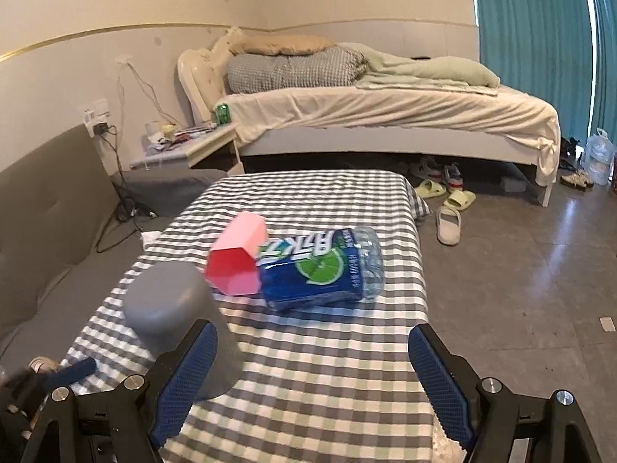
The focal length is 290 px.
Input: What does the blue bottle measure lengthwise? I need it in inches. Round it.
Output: 4 inches.
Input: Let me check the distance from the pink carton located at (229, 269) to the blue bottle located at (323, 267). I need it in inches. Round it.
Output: 4 inches.
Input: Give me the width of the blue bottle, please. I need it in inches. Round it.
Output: 3 inches.
